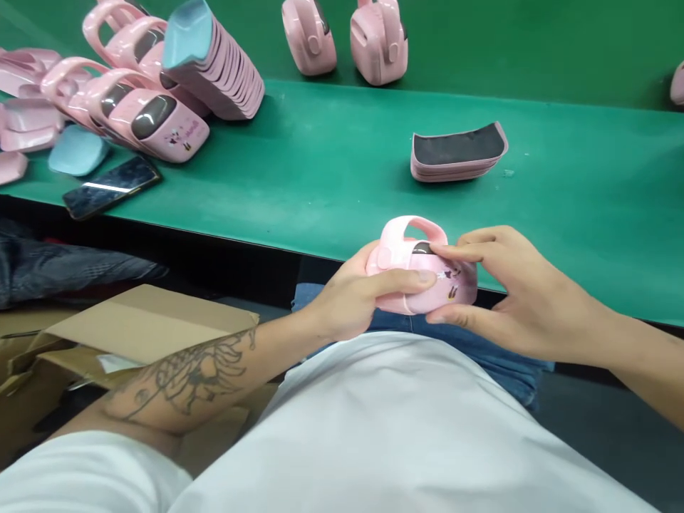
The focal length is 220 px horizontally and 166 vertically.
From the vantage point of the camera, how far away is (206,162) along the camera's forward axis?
15.60 inches

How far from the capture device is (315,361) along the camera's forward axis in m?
0.35

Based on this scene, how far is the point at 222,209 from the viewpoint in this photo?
372mm

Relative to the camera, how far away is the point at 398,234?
0.631 feet

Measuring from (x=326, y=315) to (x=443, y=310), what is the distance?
0.296ft

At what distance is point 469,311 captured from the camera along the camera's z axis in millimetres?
163

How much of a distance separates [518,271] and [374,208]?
0.23 meters

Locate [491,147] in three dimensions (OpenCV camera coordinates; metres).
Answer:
(0.185, -0.177, 0.263)

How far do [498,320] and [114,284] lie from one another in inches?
40.23

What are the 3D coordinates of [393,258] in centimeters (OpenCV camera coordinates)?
(4.2, 0.3, 18.0)

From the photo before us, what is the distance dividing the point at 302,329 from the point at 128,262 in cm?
83.0

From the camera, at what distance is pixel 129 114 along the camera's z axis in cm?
31.7

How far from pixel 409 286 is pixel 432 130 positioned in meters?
0.34

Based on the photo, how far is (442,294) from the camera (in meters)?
0.17

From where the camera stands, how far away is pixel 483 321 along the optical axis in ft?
0.52

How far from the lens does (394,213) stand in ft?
1.06

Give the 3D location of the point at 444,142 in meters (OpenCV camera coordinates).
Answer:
(0.131, -0.193, 0.278)

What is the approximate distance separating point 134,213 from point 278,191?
0.25 m
